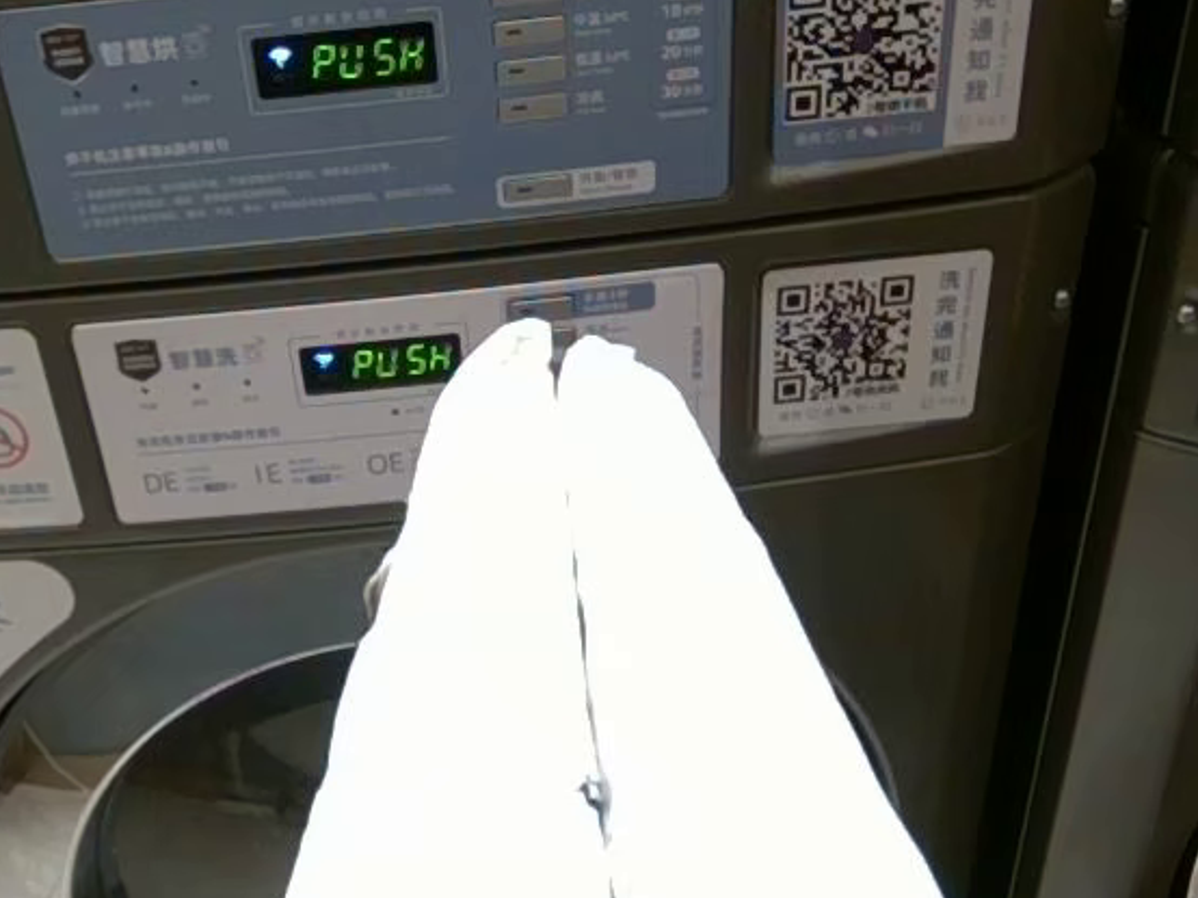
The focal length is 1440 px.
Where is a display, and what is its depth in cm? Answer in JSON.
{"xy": [351, 57], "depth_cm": 55.3}
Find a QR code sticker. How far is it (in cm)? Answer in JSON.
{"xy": [861, 24], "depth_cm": 55.9}
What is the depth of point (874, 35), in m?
0.561
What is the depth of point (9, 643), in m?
0.719
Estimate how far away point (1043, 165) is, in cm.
60.1
